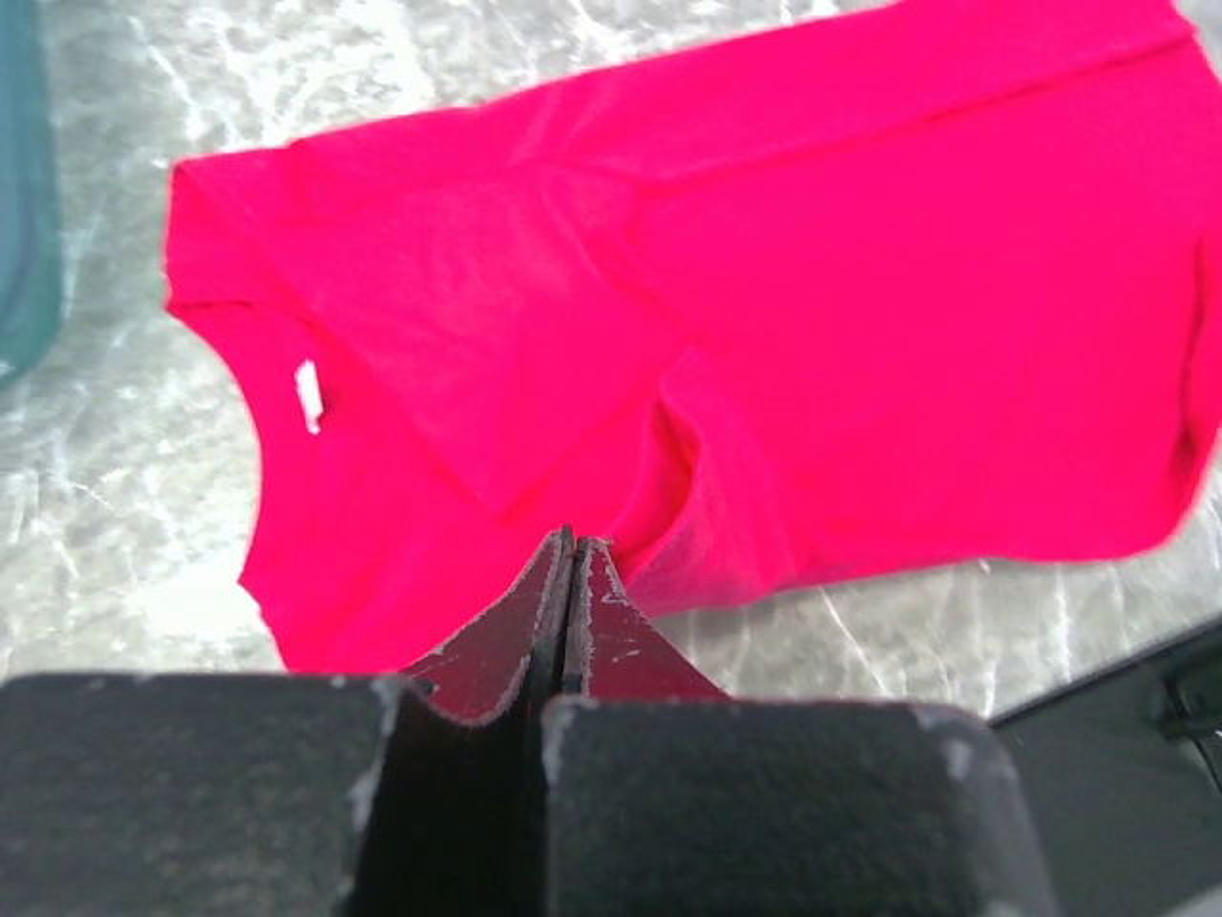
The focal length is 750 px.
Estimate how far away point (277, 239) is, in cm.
38.2
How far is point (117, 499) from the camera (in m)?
0.365
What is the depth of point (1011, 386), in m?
0.427
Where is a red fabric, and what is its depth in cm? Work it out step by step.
Position in the image: (825, 300)
Opposite edges: (674, 55), (757, 597)
Size in pixels = √((757 - 674)² + (597 - 55)²) = 548 px
True size ≈ 32.0 cm
Depth = focal length × true size / size in pixels = 750 × 32.0 / 548 = 43.8 cm
